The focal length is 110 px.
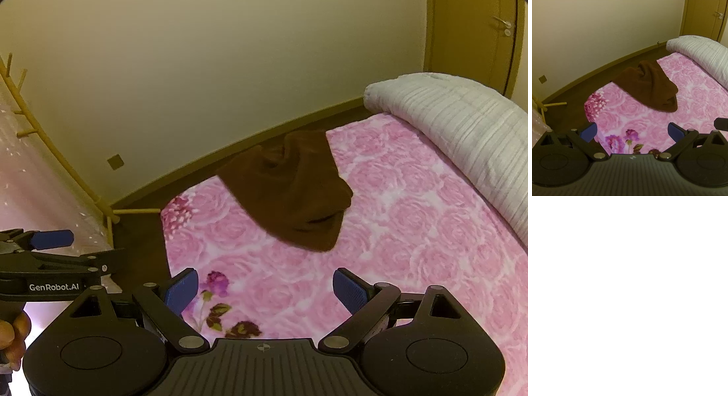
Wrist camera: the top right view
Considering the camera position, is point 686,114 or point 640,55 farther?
point 640,55

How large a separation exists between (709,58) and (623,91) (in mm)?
623

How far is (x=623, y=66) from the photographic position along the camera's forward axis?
131.1 cm

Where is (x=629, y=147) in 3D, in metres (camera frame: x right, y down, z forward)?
(-0.002, 0.185, 0.409)

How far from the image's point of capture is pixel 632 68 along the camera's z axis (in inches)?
23.43

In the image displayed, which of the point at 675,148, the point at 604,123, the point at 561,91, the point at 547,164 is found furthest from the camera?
the point at 561,91

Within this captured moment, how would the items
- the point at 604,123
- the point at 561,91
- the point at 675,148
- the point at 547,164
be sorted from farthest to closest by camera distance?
the point at 561,91 → the point at 604,123 → the point at 675,148 → the point at 547,164

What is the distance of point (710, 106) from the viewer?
535mm

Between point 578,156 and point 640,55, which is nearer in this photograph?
point 578,156

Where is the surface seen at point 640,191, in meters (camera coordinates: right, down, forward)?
(0.004, 0.040, 0.038)

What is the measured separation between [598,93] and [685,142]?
50.3cm

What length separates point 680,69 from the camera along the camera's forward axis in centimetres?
67.6

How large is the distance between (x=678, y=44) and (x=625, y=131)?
28.33 inches

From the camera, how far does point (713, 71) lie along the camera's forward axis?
2.054 ft

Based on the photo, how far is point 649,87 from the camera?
548mm

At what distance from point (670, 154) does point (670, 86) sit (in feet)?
1.80

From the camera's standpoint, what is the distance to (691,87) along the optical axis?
605 mm

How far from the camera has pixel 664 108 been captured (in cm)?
50.6

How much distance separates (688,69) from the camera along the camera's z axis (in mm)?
680

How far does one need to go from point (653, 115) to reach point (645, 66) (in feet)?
0.91

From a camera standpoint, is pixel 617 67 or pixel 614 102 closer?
pixel 614 102

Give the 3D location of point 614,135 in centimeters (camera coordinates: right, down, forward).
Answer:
(-6.1, 14.4, 43.2)

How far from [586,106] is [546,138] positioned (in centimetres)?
45.5
